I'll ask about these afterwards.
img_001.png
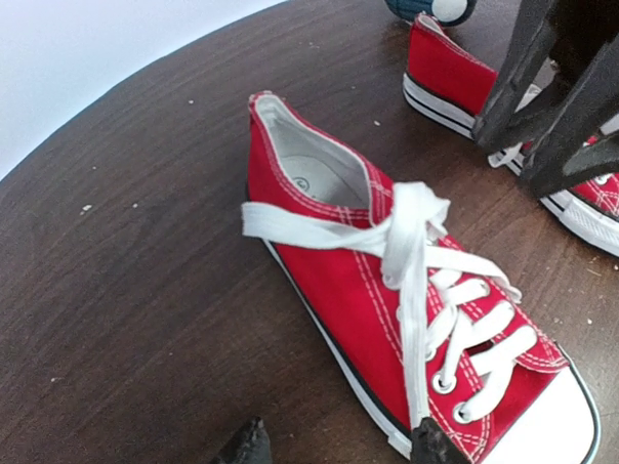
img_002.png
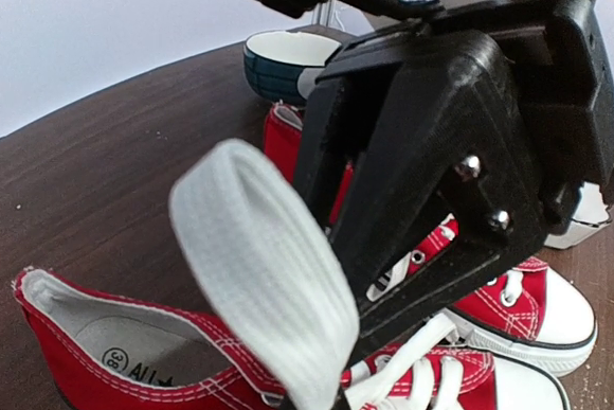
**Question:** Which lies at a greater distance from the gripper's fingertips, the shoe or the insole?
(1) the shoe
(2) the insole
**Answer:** 1

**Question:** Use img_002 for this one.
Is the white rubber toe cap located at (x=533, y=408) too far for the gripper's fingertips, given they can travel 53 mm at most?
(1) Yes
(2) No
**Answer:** 1

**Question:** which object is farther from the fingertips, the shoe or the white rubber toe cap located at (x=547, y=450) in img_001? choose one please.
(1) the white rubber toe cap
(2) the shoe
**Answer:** 1

